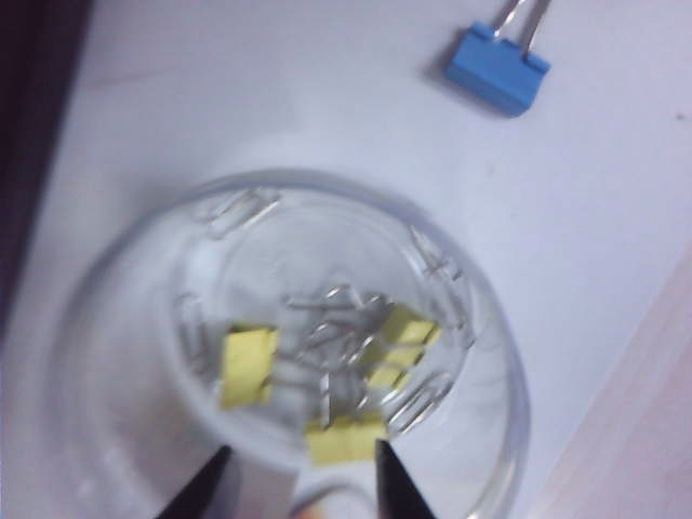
Q1. 1 cm: is the blue clip wider than that?
A1. yes

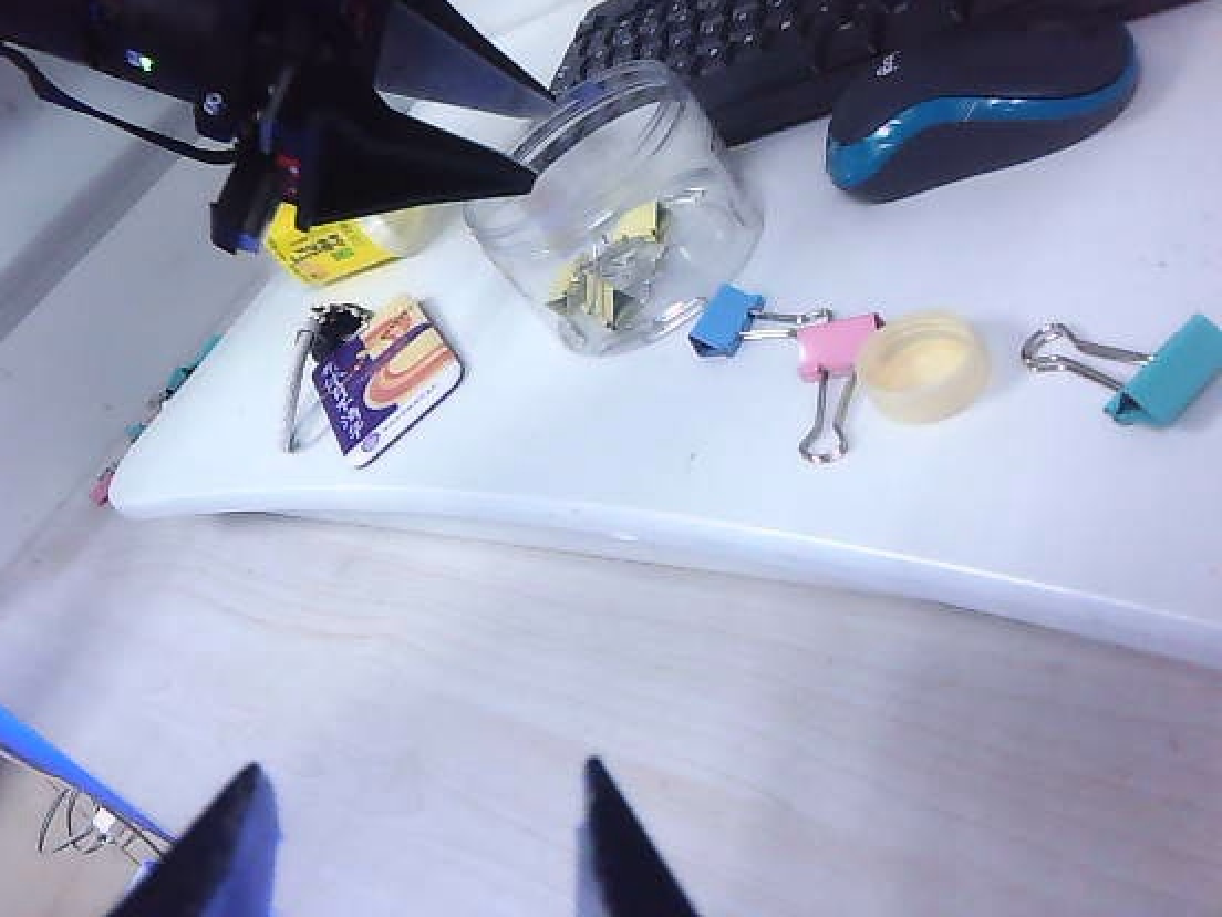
Q2. 2 cm: is the blue computer mouse wider than that?
A2. yes

